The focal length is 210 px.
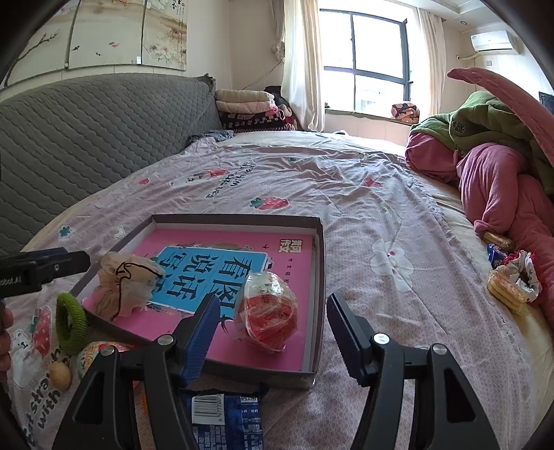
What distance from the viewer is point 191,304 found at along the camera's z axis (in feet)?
0.688

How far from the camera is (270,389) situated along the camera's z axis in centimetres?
13.7

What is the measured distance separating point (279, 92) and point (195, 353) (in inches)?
109.00

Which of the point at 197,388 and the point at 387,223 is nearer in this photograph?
the point at 197,388

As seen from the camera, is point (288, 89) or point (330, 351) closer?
point (330, 351)

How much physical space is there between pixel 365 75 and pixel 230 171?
327.7 centimetres

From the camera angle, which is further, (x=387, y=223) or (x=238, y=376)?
(x=387, y=223)

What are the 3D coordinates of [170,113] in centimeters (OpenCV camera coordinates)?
(-64.1, -78.9, 101.4)

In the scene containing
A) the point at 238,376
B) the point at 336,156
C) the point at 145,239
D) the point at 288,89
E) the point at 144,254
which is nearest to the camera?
the point at 238,376

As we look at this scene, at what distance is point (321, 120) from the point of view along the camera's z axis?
221.4 cm

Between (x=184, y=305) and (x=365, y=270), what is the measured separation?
0.216 metres

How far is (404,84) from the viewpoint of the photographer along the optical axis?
7.093 ft

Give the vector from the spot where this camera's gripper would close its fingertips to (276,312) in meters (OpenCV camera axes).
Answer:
(0.000, 0.012, 0.012)

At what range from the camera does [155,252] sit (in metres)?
0.297

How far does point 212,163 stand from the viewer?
684 mm

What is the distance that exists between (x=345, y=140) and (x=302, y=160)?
753 mm

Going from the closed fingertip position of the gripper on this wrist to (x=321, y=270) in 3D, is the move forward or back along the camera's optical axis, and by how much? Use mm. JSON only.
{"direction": "forward", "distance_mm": 85}

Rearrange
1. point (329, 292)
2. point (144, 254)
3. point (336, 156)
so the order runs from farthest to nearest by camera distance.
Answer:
point (336, 156) > point (144, 254) > point (329, 292)

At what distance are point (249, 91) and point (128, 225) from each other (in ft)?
5.704

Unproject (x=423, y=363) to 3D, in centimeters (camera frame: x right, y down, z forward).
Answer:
(5.8, 4.8, 5.8)

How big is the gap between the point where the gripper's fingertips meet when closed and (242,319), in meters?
0.028

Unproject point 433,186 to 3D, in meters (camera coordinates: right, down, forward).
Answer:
(0.512, -0.180, 0.529)

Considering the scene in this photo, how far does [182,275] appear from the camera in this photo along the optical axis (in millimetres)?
249

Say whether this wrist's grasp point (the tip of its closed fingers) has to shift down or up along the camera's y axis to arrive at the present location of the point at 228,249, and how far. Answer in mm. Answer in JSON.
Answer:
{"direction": "up", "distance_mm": 27}

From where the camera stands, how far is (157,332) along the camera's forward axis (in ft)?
0.579

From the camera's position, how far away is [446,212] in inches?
15.32

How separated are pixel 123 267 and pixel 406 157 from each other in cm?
95.3
